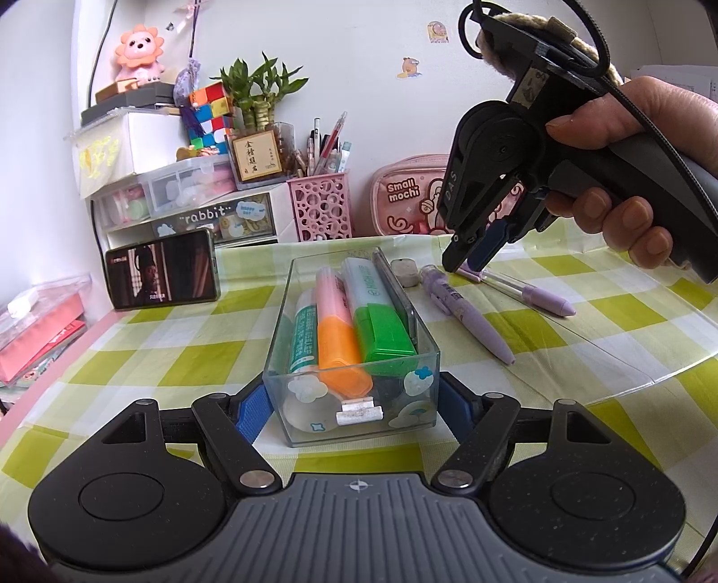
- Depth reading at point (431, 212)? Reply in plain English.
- 38.5 cm.
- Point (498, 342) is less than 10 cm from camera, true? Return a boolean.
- False
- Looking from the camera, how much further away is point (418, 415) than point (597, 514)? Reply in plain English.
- Close to 9.9 cm.
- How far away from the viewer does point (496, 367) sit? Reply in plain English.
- Estimated at 18.0 cm.
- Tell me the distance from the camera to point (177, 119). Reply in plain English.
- About 33.5 cm from the camera.
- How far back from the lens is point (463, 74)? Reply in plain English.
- Roughly 38.2 cm.
